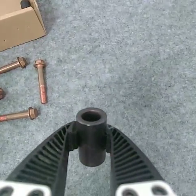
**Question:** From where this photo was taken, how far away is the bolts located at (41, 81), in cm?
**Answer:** 30.6 cm.

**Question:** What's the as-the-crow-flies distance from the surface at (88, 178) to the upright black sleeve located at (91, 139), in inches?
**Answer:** Roughly 7.0 in.

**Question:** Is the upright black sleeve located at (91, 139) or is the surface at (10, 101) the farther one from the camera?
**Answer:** The surface at (10, 101) lies farther out.

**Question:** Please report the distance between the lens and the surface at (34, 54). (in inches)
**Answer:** 13.0 in or so.

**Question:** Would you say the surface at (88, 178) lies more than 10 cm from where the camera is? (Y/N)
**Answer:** Y

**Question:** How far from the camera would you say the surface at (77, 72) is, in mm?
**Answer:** Its depth is about 319 mm.

